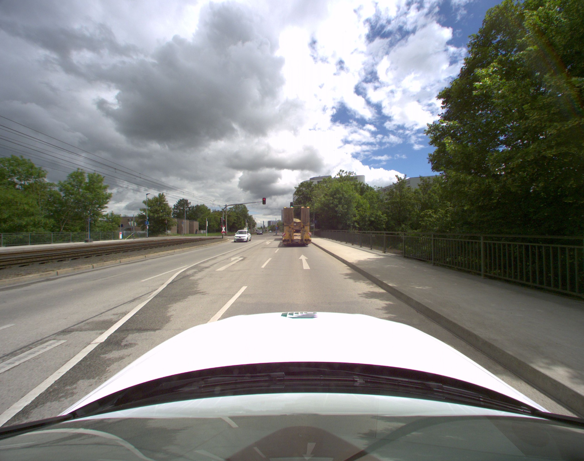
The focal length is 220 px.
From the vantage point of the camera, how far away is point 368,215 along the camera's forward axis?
3682cm

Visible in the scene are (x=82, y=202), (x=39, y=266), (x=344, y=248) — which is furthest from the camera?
(x=82, y=202)

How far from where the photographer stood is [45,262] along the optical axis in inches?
397

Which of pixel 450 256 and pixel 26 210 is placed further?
pixel 26 210

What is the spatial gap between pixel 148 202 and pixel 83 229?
17.2 meters

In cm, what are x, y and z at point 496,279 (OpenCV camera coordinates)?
(522, 129, 568)

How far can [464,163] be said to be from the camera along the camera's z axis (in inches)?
260

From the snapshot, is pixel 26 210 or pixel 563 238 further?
pixel 26 210

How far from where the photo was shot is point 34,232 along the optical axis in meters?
22.4

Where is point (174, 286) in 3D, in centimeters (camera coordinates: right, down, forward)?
(-340, 158, 610)

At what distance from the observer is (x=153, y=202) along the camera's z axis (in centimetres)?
4683

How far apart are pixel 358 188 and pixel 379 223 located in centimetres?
1668

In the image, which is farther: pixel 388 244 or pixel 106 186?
pixel 106 186

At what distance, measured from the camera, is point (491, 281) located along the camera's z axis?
18.2 feet

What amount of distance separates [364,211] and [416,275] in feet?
115

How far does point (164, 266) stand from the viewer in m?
9.66

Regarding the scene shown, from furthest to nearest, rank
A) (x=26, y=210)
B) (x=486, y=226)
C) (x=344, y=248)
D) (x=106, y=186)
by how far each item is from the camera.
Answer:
1. (x=106, y=186)
2. (x=26, y=210)
3. (x=344, y=248)
4. (x=486, y=226)

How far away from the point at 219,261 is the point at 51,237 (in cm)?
2605

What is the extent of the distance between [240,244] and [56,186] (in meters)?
30.9

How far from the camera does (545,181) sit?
413 centimetres

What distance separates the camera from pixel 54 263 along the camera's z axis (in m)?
9.49

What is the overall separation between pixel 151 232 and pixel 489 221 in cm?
5478

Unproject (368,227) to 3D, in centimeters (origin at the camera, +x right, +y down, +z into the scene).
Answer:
(1222, -27, 3678)
